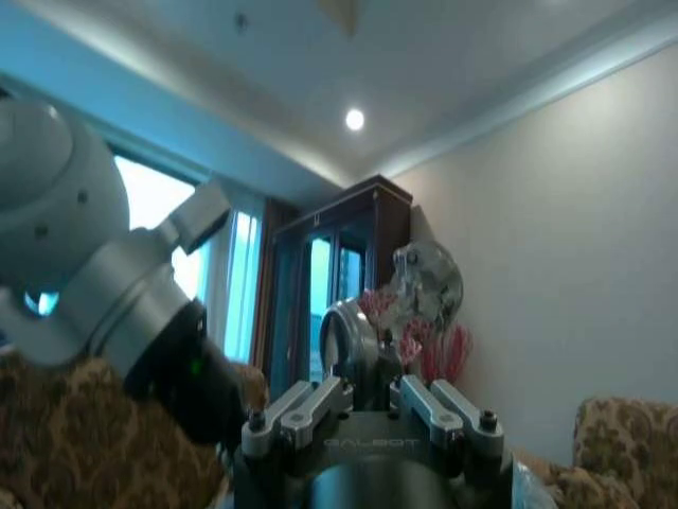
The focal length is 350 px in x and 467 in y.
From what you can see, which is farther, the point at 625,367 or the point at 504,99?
the point at 504,99

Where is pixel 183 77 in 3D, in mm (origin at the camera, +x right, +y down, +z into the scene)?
(-1149, -975, 2481)

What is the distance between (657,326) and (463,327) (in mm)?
985

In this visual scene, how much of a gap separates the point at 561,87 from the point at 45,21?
10.221 feet

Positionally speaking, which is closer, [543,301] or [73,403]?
[73,403]

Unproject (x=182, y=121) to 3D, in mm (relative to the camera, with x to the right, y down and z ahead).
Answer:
(-1268, -811, 2722)

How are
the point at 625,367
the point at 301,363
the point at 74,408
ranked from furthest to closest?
1. the point at 301,363
2. the point at 625,367
3. the point at 74,408

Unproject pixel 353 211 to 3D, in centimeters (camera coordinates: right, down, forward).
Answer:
(8.7, -28.0, 277.9)

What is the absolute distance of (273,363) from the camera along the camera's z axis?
11.599 ft

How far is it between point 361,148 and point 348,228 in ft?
2.305

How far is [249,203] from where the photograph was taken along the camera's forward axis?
3.848 meters

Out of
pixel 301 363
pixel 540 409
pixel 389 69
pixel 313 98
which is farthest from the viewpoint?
pixel 301 363

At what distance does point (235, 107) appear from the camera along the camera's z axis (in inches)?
107.19

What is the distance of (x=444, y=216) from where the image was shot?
263.6 cm

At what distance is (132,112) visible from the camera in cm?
269.1

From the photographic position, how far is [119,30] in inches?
88.13

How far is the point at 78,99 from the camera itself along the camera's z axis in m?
2.634

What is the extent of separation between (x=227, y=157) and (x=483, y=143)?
2163 millimetres

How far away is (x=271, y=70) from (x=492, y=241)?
1.797 metres

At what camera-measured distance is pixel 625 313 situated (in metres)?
1.698

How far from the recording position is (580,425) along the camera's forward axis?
1.506 meters

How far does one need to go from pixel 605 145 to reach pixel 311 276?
2.281 m

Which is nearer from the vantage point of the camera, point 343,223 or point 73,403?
point 73,403
